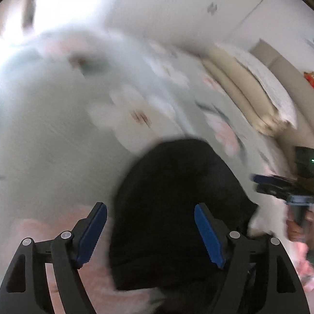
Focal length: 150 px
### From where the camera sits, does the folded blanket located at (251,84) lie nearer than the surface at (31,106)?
no

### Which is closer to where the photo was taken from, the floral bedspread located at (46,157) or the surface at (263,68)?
the floral bedspread located at (46,157)

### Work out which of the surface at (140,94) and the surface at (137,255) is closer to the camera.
the surface at (137,255)

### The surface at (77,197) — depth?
0.160 m

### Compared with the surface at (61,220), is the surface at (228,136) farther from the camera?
yes

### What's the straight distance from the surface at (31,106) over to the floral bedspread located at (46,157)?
0.112 m

